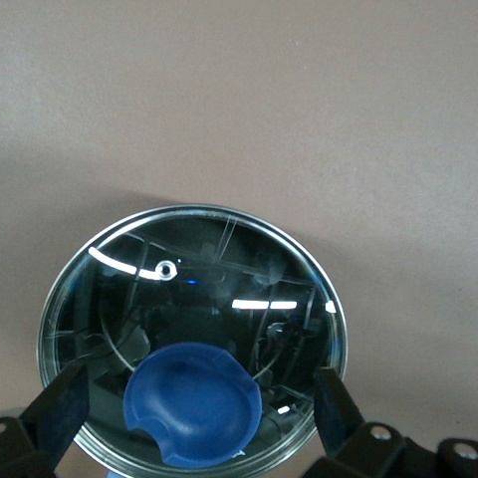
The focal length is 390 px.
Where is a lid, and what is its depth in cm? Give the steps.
Location: (175, 274)
Endpoints: (38, 341), (346, 341)
Size in the image = 346 − 38 = 308 px
Actual size ≈ 17.1 cm
Depth = focal length × actual size ÷ size in the image = 390 × 17.1 ÷ 308 = 21.7 cm
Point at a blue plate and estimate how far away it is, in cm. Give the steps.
Location: (193, 397)
Endpoints: (143, 359), (241, 449)
Size in the image = √((241 − 143)² + (449 − 359)²) = 133 px
Actual size ≈ 5.8 cm
Depth = focal length × actual size ÷ size in the image = 390 × 5.8 ÷ 133 = 17.0 cm
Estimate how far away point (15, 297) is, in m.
0.29
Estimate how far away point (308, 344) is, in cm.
23.5
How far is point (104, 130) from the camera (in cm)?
27.3
